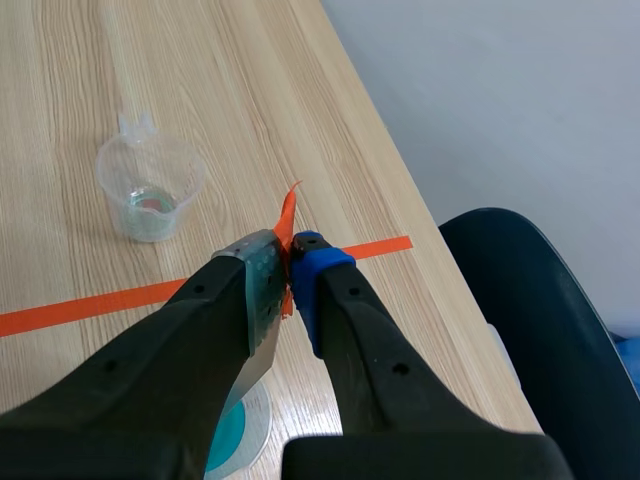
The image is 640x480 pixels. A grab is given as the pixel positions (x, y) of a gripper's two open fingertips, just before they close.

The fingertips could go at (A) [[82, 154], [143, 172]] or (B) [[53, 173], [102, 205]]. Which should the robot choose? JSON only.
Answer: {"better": "A", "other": "finger_hits_object"}

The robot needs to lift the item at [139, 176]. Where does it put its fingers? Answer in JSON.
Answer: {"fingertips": [[111, 237], [154, 205]]}

